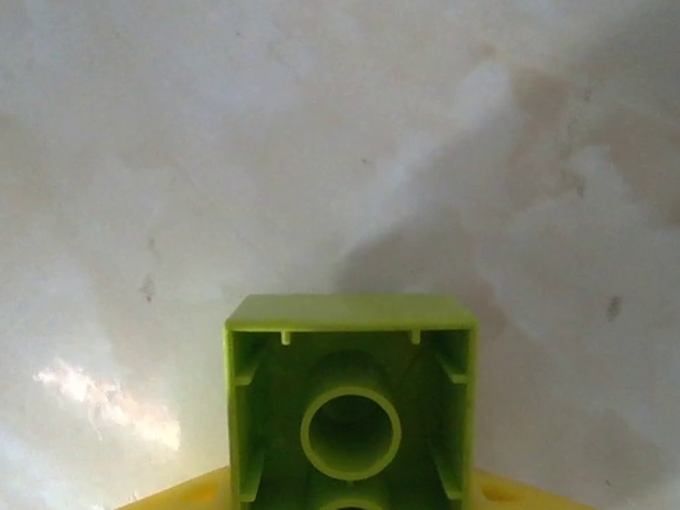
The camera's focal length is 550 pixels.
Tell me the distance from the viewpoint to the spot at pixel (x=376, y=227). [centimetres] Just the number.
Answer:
9.2
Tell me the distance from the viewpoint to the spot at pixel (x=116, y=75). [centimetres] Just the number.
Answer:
8.9
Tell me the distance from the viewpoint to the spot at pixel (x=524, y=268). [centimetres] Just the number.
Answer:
9.2
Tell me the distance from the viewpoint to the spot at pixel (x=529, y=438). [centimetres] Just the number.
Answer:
9.6
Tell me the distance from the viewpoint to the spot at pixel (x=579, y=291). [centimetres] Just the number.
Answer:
9.3
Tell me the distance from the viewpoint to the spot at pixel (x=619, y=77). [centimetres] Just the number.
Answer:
8.9
